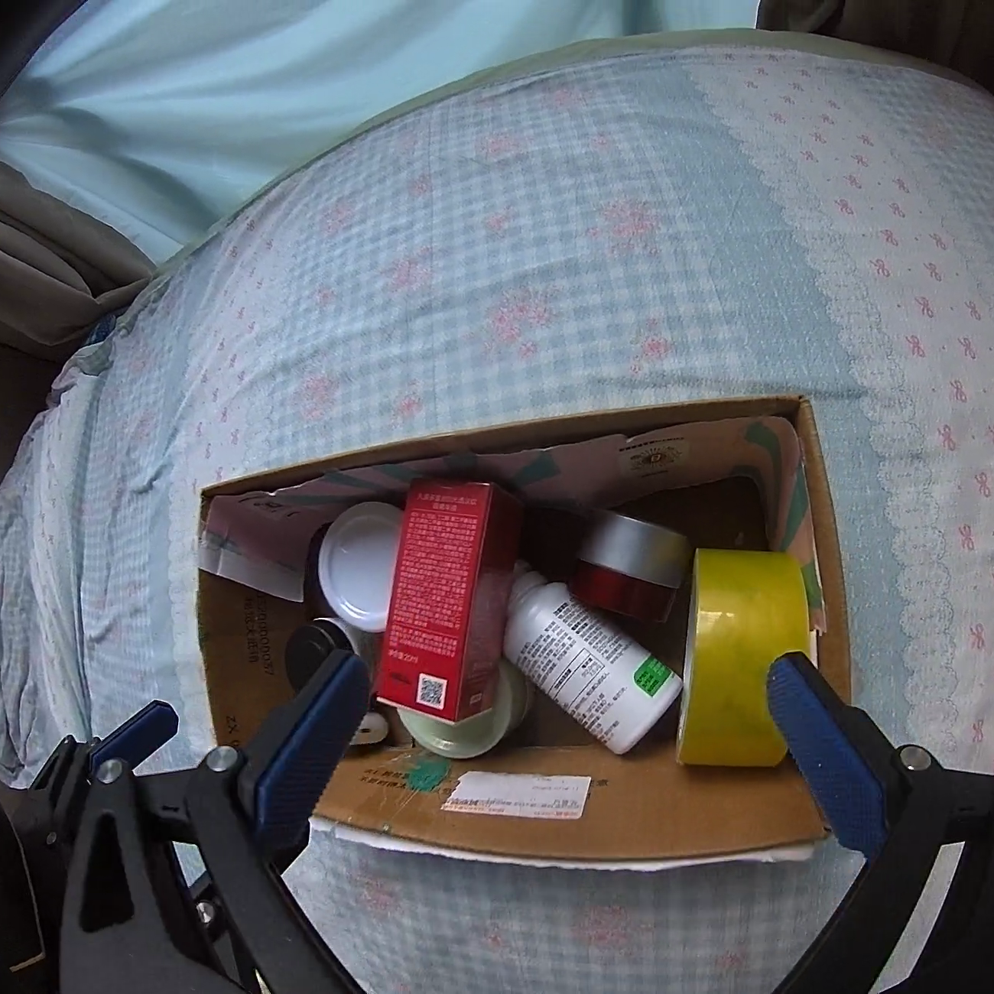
Operator: Suppose the lens faces south horizontally: is the yellow tape roll more to the west or east of the image centre?
Robot: West
Operator: Does the yellow tape roll appear somewhere other than right of the photo's centre?
Robot: No
